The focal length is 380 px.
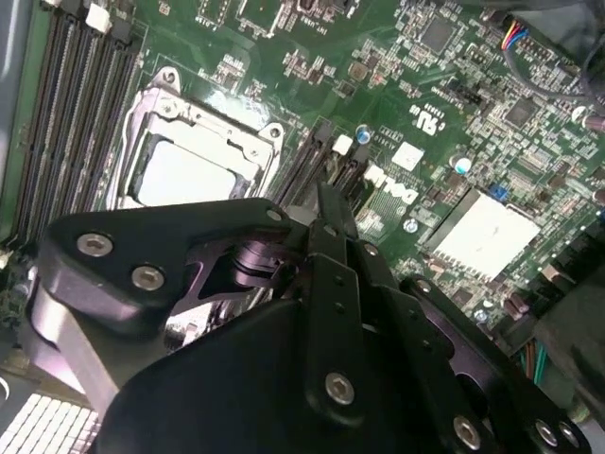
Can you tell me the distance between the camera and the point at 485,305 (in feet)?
0.803

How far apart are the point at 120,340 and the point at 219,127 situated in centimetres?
13.4

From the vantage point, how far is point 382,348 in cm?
9.0

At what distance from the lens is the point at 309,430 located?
0.060 m

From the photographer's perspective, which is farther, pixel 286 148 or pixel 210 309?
pixel 210 309

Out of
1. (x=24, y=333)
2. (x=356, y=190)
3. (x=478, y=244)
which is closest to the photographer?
(x=24, y=333)

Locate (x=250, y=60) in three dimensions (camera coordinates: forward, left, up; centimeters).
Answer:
(17.3, 2.4, 7.6)

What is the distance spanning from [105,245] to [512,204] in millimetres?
201

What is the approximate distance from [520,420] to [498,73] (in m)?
0.154

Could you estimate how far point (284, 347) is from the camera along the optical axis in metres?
0.076

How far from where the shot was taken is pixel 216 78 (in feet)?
0.579

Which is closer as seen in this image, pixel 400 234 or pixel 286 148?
pixel 286 148

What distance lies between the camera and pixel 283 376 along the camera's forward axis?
0.228ft

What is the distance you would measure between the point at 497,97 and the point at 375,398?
0.164 meters

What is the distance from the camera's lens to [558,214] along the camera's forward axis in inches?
8.33

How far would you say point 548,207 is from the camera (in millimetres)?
210

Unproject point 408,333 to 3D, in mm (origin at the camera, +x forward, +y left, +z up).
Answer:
(89, -26, -26)

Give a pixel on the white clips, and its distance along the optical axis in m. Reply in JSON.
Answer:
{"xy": [341, 142], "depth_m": 0.173}
